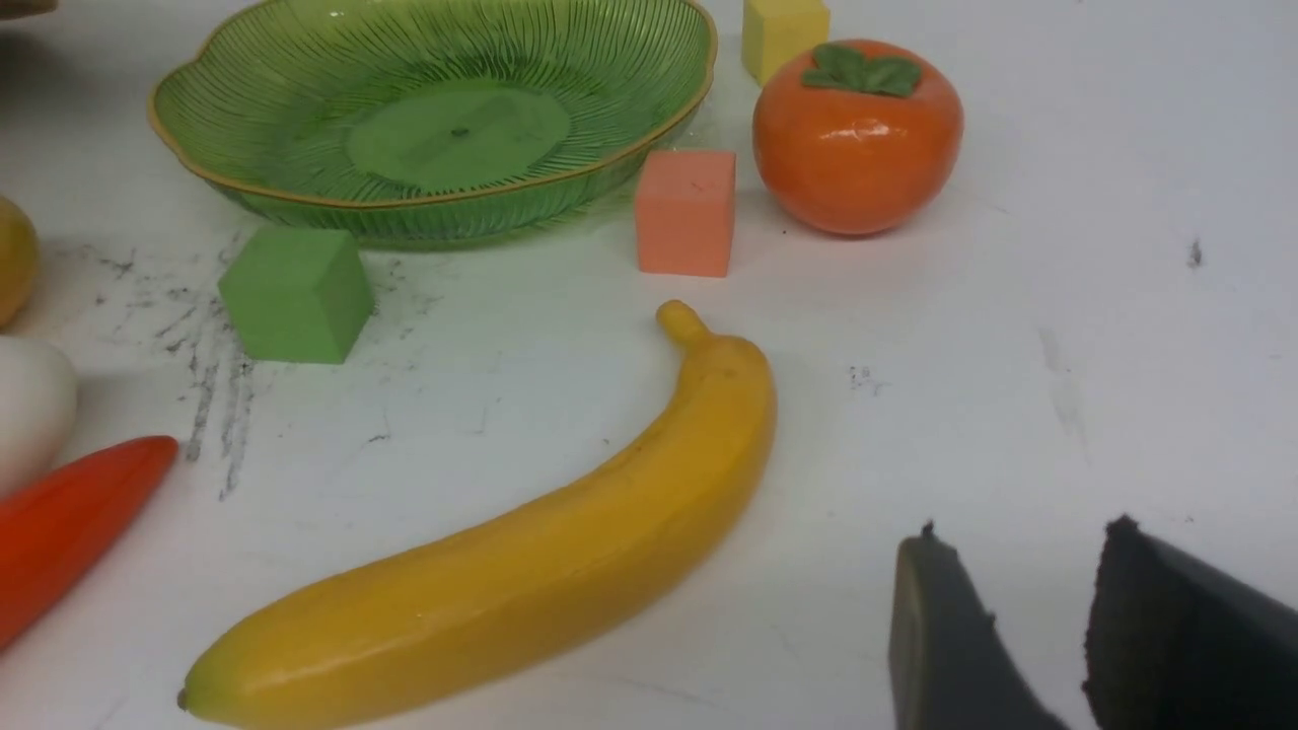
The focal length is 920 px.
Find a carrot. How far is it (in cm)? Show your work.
Location: (65, 518)
Endpoints: (30, 487), (100, 557)
Size in the image = sqrt((100 - 30)^2 + (557 - 487)^2) = 99 px
Physical size ≈ 2.7 cm
Depth = focal length * physical size / size in the image = 920 * 2.7 / 99 = 25.1 cm
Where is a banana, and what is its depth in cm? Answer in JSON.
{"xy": [421, 625], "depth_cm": 21.5}
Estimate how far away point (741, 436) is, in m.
0.253
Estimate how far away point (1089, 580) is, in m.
0.250
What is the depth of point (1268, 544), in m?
0.255
